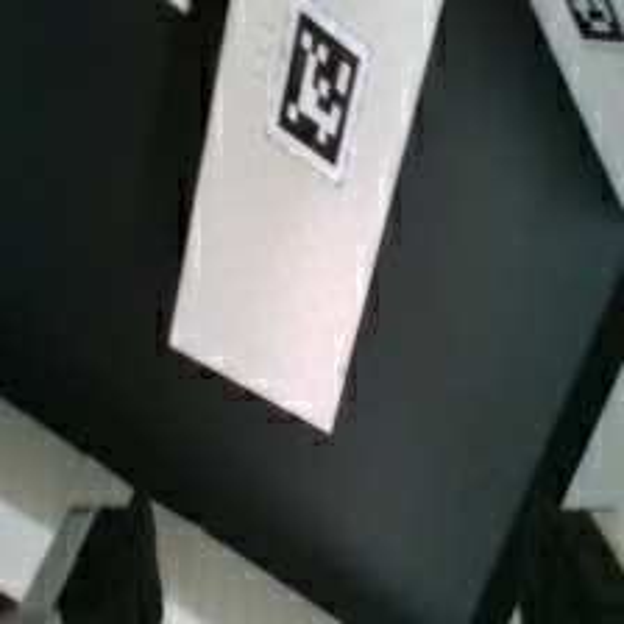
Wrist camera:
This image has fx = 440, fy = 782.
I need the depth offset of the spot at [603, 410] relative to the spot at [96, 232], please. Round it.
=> Close to 4cm.
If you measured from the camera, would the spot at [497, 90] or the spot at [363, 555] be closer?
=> The spot at [497, 90] sits closer.
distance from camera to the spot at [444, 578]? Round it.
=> Depth: 21cm.
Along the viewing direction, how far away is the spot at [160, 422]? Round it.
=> Somewhere near 18cm.
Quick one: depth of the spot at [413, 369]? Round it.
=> 19cm from the camera.
